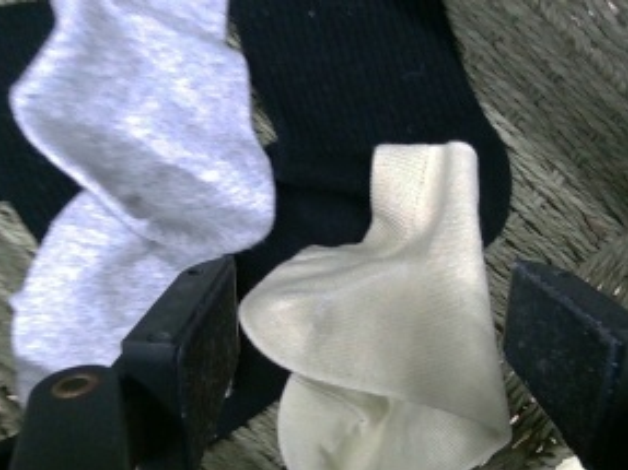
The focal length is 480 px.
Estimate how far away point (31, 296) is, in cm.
16.2
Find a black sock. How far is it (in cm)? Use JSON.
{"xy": [359, 75], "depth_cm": 16.8}
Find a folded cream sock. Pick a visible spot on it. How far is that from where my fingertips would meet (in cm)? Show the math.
Where the fingertips would meet: at (367, 289), depth ~ 11.2 cm
Folded cream sock: at (397, 318), depth ~ 13.2 cm
Ahead = object depth - fingertip depth = 13.2 - 11.2 = 2.0 cm
Right of the fingertips ~ 1.0 cm
Down from the fingertips ~ 0.9 cm
Straight-line distance = sqrt(ahead**2 + right**2 + down**2) = sqrt(2.0**2 + 1.0**2 + 0.9**2) = 2.4 cm
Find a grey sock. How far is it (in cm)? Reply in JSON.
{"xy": [138, 141], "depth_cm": 15.5}
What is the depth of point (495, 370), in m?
0.113
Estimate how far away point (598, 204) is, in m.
0.178
